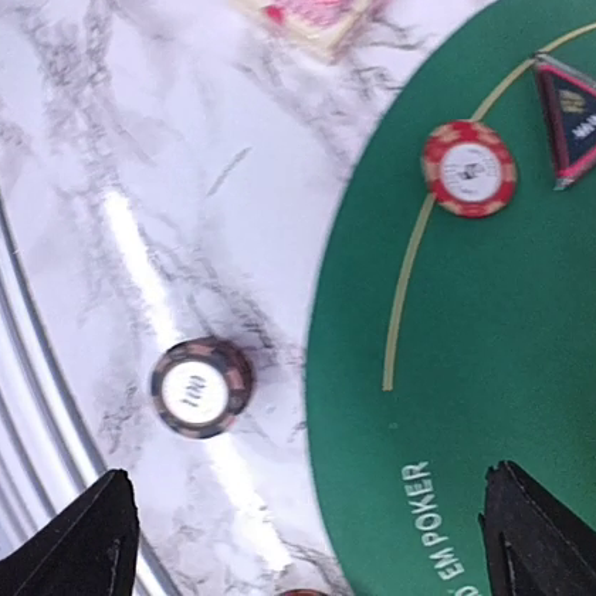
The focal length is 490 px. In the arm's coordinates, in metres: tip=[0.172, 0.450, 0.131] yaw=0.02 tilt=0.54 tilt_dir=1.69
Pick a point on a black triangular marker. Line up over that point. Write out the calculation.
Black triangular marker: at (592, 119)
Going straight down, the gripper lands at: (325, 390)
Error right in the image ~ 0.135 m
Error up in the image ~ 0.124 m
Image right, in the arm's axes = (cos(yaw), sin(yaw)) = (cos(0.02), sin(0.02)) = (1.000, 0.020)
Image up, in the arm's axes = (-sin(yaw), cos(yaw)) = (-0.020, 1.000)
Move = error right * image right + error up * image up = 0.135 * (1.000, 0.020) + 0.124 * (-0.020, 1.000) = (0.133, 0.127) m
Goal = tip + move = (0.172, 0.450) + (0.133, 0.127) = (0.305, 0.577) m
Length of the move = sqrt(0.133**2 + 0.127**2) = 0.184 m
Already lined up (within 0.02 m)? 0.184 >= 0.02, so no
